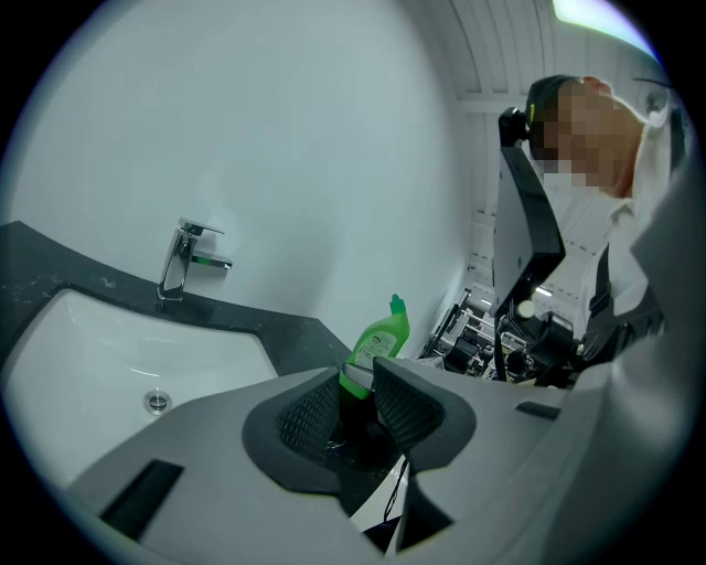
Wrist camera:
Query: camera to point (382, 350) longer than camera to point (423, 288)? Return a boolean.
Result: false
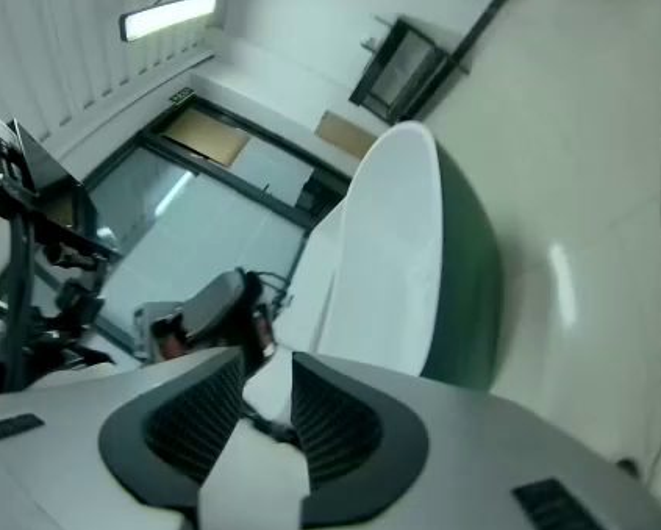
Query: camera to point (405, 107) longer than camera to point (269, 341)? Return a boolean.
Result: true
